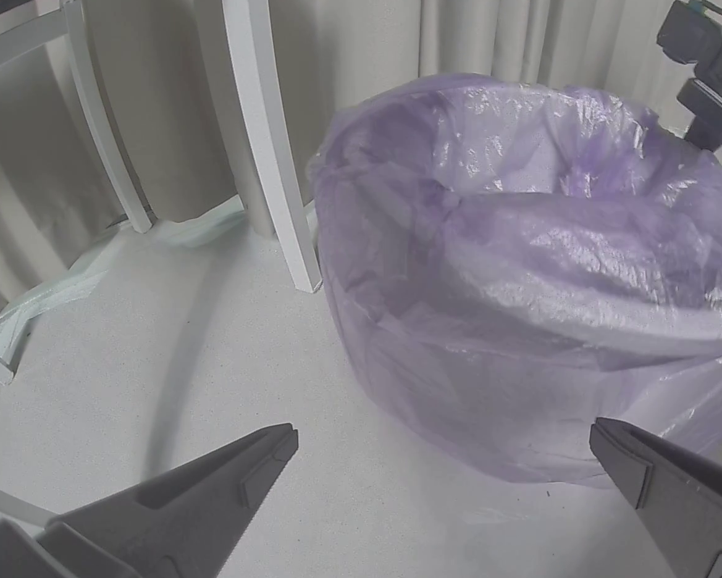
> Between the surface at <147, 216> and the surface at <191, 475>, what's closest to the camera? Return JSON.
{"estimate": "surface at <191, 475>"}
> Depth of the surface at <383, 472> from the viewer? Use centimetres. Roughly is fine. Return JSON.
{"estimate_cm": 25}
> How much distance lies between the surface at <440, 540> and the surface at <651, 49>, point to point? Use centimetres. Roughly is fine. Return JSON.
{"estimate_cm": 106}
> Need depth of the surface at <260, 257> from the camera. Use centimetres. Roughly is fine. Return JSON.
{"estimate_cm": 45}
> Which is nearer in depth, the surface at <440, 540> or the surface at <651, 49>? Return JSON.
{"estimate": "surface at <440, 540>"}
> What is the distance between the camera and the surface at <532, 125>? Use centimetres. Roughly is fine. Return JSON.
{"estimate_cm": 21}
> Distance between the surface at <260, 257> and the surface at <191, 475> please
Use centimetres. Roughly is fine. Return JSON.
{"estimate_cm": 41}
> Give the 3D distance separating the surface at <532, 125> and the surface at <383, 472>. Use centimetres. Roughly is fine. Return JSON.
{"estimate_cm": 31}
